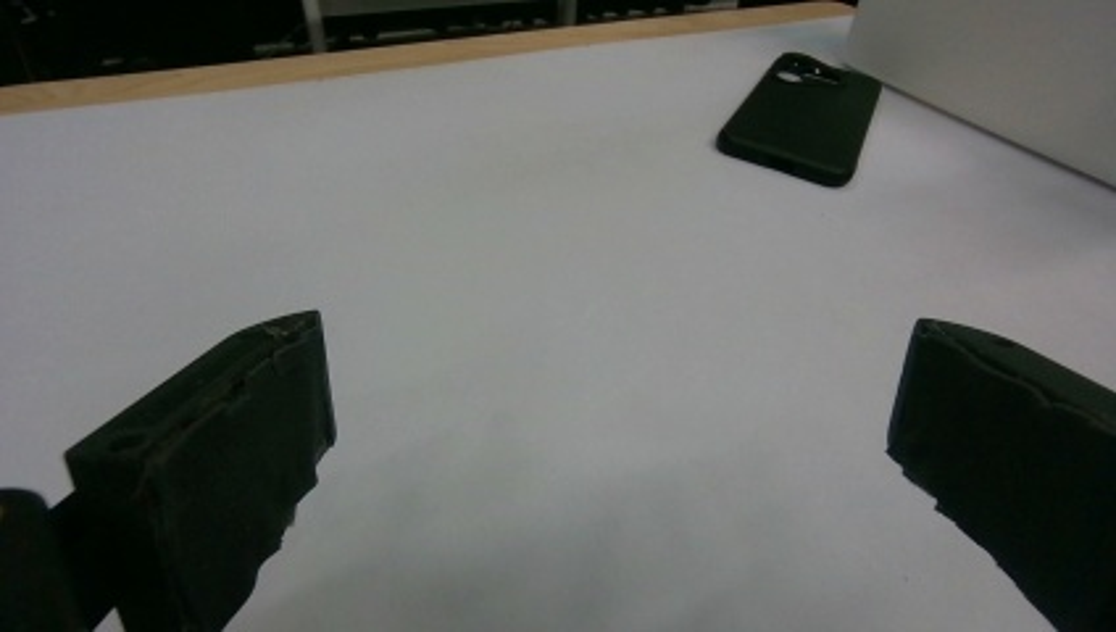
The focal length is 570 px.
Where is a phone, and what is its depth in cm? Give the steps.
Location: (796, 127)
Edges: (747, 98), (865, 136)
Apparent size = sqrt((865 - 747)**2 + (136 - 98)**2) = 124 px
Actual size ~ 7.3 cm
Distance = focal length * actual size / apparent size = 570 * 7.3 / 124 = 33.6 cm
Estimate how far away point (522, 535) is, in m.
0.157
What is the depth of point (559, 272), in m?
0.239
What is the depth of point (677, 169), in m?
0.308
